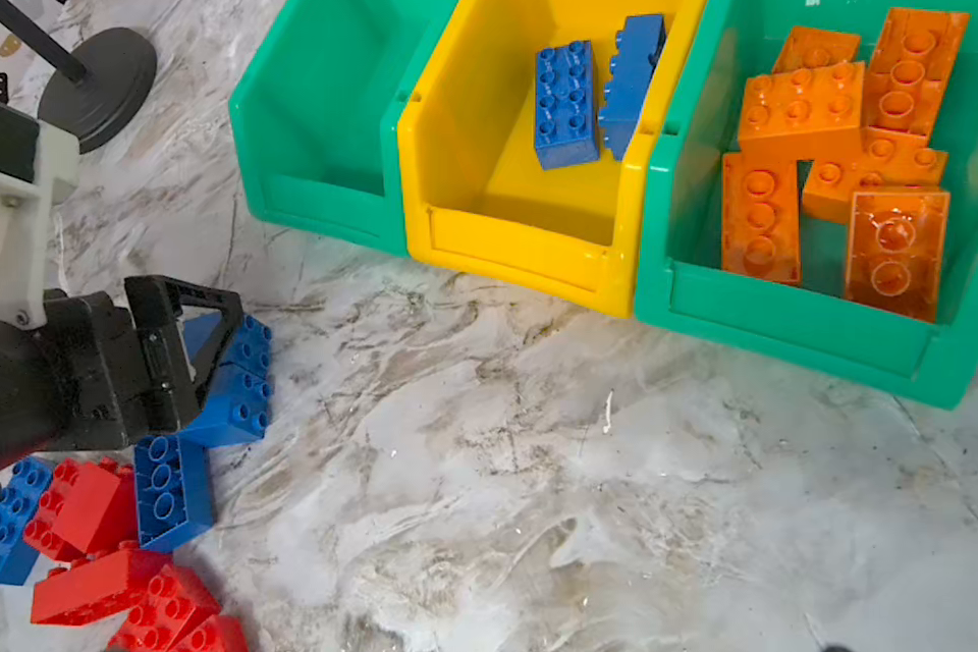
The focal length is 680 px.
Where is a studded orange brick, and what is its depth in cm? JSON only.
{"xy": [762, 215], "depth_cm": 31.0}
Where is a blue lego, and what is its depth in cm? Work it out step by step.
Pixel: (564, 66)
Opposite edges: (559, 47), (569, 165)
Apparent size = sqrt((569 - 559)**2 + (165 - 47)**2) = 118 px
True size ~ 6.7 cm
Depth = focal length * true size / apparent size = 680 * 6.7 / 118 = 38.6 cm
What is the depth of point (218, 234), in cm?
46.4
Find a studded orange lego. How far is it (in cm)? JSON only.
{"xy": [918, 45], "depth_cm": 30.9}
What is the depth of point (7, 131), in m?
0.292
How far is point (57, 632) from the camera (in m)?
0.386
